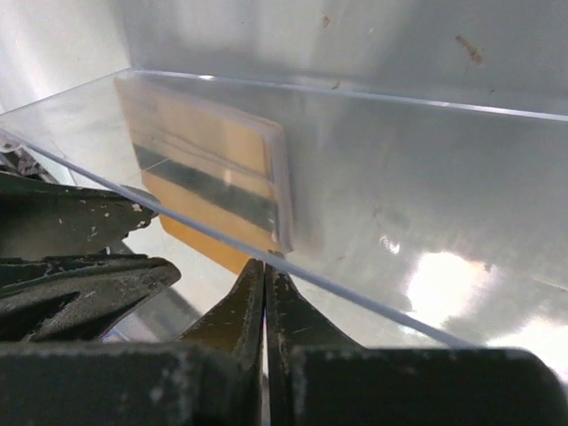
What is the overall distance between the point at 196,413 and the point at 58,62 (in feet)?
0.840

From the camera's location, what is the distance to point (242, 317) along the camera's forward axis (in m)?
0.090

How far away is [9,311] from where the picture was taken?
0.130m

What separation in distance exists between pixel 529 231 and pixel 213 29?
10.8cm

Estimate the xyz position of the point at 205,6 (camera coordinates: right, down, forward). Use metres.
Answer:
(-0.025, -0.065, 0.134)

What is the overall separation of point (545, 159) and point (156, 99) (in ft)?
0.459

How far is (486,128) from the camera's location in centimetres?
9.6

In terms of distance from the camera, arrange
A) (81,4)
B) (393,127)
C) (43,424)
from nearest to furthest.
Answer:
(43,424) → (393,127) → (81,4)

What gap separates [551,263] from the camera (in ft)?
0.337

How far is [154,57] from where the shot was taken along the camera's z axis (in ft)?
0.550

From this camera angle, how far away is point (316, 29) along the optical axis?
0.364ft

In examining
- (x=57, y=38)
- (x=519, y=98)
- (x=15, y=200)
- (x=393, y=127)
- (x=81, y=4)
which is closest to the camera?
(x=519, y=98)

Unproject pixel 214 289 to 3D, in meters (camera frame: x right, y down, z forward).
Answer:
(-0.042, 0.046, 0.258)

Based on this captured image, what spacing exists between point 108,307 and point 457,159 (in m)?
0.124

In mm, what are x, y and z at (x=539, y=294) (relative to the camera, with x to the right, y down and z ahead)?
(64, 21, 109)

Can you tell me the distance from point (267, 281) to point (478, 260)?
0.186 ft

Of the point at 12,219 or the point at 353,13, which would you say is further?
the point at 12,219

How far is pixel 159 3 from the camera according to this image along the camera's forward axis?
148mm

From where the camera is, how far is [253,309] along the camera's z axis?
0.310 feet

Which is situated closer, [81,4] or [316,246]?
[316,246]

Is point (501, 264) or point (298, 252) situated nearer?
point (501, 264)

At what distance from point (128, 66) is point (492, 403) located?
19.1 centimetres

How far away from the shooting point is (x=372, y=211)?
133 millimetres
